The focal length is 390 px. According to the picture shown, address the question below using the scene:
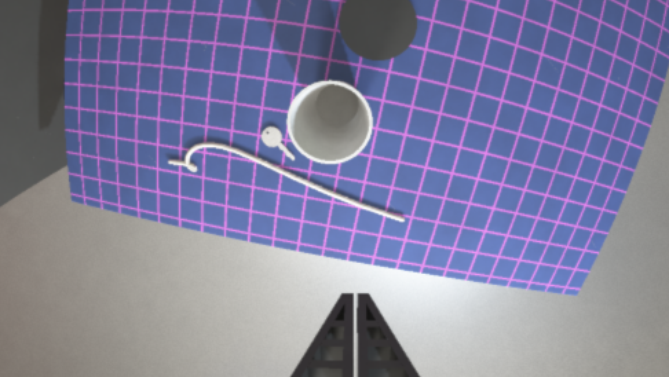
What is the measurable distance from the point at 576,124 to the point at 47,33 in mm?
911

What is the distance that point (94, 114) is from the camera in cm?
52.0

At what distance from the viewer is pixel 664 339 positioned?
1453mm

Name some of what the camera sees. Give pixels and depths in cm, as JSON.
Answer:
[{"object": "cup", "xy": [329, 121], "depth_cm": 49.9}, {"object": "key", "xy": [275, 139], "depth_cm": 51.3}, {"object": "coaster", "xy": [377, 22], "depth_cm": 44.6}]

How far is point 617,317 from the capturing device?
140.6 centimetres

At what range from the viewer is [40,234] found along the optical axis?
1465mm

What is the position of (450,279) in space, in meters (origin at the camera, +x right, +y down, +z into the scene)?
(0.430, 0.338, 1.377)

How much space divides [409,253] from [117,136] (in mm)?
477

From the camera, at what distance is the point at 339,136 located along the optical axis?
1.518 ft

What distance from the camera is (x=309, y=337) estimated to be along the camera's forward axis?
1.534 metres

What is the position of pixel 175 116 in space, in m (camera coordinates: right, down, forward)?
(-0.223, -0.102, 0.514)

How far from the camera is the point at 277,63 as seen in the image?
18.85 inches

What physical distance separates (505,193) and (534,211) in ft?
0.194

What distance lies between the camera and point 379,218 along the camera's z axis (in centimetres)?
54.9
